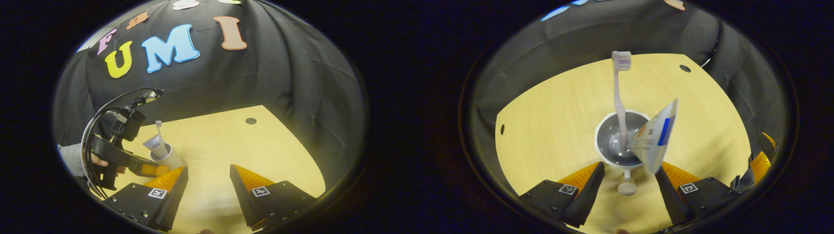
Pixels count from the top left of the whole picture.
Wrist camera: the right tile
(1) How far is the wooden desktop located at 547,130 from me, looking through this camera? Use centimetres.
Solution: Estimated at 23.8 centimetres.
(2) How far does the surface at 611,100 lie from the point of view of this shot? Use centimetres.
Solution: I'd say 27.5 centimetres.
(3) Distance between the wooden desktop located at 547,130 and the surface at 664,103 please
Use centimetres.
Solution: Close to 34.9 centimetres.
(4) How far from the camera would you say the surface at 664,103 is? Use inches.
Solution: 11.1 inches or so.
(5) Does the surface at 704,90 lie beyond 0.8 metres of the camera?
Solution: Nope
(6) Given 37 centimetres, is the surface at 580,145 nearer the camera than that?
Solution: Yep
